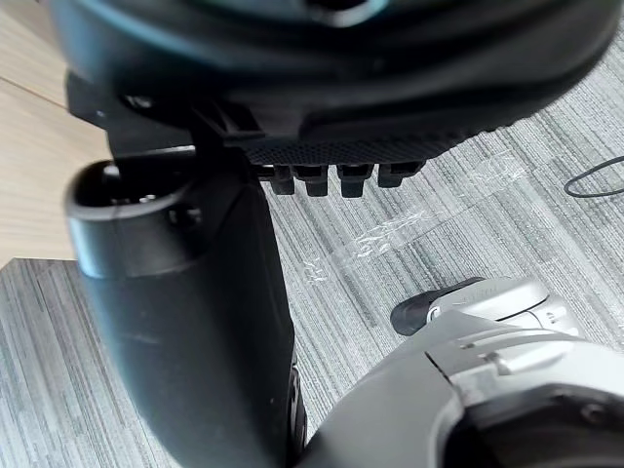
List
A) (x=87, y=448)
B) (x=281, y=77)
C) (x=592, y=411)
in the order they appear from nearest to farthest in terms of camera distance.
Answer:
(x=281, y=77)
(x=592, y=411)
(x=87, y=448)

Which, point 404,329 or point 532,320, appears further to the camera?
point 404,329

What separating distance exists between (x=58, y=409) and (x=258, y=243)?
1166 millimetres

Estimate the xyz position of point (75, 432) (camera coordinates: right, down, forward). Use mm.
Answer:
(-670, 539, 794)

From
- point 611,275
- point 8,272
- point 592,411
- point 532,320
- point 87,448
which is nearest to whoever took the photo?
point 592,411

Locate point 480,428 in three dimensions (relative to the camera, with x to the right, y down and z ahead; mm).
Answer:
(37, 44, 67)

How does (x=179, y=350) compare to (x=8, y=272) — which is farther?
(x=8, y=272)

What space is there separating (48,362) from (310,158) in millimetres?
1184

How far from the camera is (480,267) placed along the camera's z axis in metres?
0.524

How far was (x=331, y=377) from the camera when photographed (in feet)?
1.930

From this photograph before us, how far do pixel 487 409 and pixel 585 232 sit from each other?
0.579m

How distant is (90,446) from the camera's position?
771mm

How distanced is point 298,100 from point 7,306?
1393 millimetres

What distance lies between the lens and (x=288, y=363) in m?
0.078

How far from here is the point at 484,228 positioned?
1.732 ft

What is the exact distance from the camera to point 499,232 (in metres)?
0.520

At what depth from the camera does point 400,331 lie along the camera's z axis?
1.768ft

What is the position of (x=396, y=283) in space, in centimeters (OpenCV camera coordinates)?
(15.0, 8.9, 56.5)

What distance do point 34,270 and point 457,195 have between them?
4.006 feet

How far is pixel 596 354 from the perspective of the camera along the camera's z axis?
7.8 cm

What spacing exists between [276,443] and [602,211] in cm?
63.4

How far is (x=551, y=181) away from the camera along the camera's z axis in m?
0.504

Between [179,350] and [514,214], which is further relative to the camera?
[514,214]
